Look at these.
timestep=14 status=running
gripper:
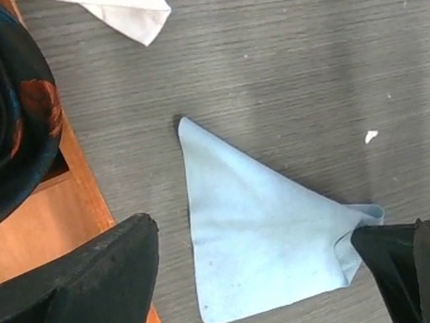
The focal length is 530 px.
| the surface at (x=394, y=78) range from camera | 31.4 cm. |
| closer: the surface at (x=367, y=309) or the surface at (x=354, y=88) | The surface at (x=354, y=88). |
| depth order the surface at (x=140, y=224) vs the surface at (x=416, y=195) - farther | The surface at (x=416, y=195). |
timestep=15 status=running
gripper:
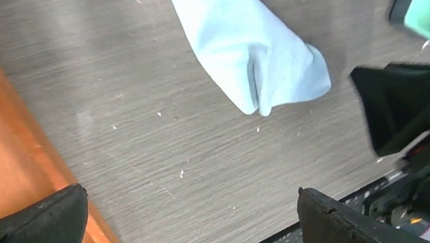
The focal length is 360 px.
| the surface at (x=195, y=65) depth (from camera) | 26.7 cm. |
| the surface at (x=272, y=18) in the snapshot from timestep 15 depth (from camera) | 27.7 cm. |
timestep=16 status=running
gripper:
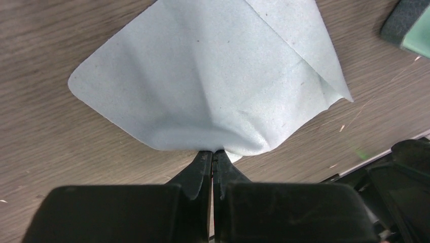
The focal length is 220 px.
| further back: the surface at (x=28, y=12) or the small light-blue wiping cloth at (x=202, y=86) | The small light-blue wiping cloth at (x=202, y=86). |
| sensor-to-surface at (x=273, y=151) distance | 18.5 cm. |
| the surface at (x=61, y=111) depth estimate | 9.7 cm. |
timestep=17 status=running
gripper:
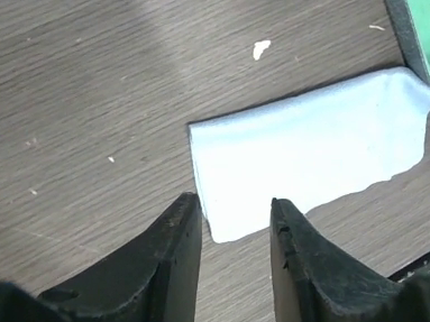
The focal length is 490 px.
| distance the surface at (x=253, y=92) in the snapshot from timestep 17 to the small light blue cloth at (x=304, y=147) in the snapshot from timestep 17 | 4.5 cm. |
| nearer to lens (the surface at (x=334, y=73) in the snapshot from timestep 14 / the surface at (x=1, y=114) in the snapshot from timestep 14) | The surface at (x=1, y=114) in the snapshot from timestep 14. |
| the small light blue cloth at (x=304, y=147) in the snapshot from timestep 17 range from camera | 25.1 cm. |
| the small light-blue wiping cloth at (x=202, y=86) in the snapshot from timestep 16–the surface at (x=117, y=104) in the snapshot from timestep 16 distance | 4.4 cm. |
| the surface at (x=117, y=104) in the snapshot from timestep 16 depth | 10.5 cm. |
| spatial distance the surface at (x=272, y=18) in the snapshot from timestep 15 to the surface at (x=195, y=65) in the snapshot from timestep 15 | 6.9 cm. |
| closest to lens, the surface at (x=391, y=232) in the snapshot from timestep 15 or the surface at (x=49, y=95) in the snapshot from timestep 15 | The surface at (x=391, y=232) in the snapshot from timestep 15. |
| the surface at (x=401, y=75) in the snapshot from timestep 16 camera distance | 18.8 cm. |
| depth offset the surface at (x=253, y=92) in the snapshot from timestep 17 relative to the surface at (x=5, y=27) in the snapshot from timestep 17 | 5.0 cm. |
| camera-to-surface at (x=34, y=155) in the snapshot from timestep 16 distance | 10.5 cm. |
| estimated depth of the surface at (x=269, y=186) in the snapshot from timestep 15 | 34.6 cm. |
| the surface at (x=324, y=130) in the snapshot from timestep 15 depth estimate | 35.9 cm. |
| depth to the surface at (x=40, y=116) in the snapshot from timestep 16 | 9.5 cm. |
